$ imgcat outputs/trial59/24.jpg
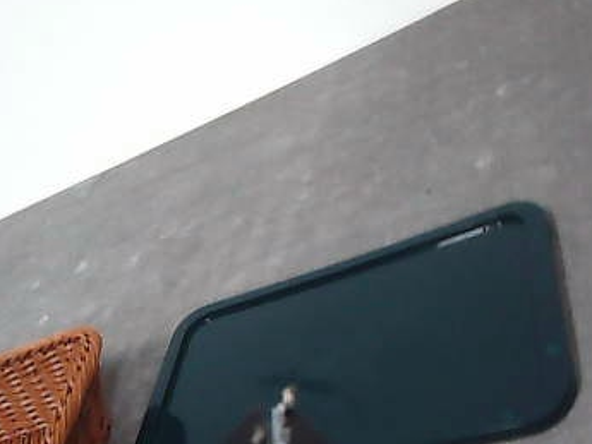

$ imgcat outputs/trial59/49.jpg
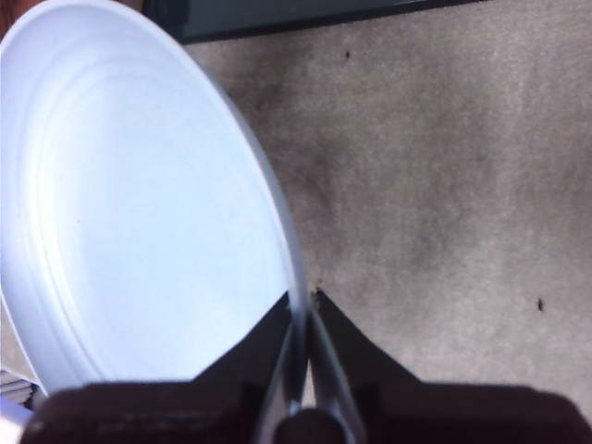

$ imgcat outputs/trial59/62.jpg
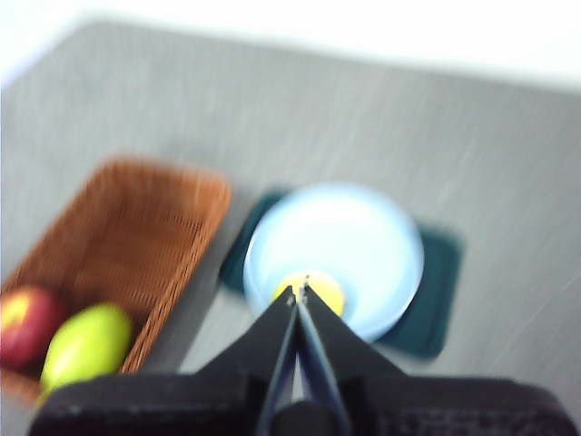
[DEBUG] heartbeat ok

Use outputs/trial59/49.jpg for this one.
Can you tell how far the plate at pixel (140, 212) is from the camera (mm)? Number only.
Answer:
185
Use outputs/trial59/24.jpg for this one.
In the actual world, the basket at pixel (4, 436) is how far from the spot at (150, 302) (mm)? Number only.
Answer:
150
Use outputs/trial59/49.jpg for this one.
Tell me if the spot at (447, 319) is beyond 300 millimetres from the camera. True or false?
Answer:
false
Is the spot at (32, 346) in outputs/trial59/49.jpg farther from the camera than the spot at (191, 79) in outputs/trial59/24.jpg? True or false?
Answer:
false
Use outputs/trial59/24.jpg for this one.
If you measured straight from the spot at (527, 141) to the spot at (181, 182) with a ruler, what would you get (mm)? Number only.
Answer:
369
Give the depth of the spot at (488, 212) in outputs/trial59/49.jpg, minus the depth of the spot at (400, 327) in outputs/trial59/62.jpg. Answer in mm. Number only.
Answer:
-224
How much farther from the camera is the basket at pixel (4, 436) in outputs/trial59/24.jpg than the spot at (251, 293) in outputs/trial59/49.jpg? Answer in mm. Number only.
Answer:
397
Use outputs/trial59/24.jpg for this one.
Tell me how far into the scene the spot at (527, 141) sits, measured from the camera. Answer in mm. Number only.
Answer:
520
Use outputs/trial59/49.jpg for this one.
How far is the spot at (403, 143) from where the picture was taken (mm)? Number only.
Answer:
228
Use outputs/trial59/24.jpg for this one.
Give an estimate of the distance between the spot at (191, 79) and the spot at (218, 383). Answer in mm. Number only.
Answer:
441
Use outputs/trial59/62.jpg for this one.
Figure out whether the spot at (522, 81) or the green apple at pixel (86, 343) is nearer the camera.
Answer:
green apple at pixel (86, 343)
